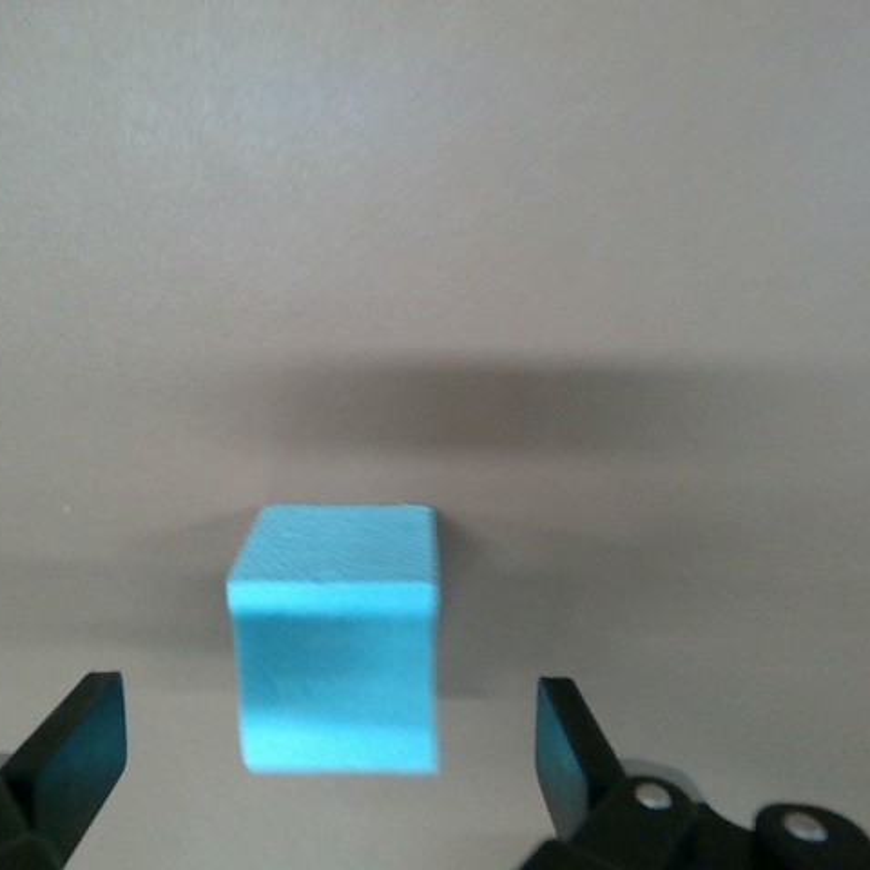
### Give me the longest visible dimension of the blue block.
My estimate is 8.3 centimeters.

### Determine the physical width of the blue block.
5.6 centimeters

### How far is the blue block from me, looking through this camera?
It's 19.7 centimeters away.

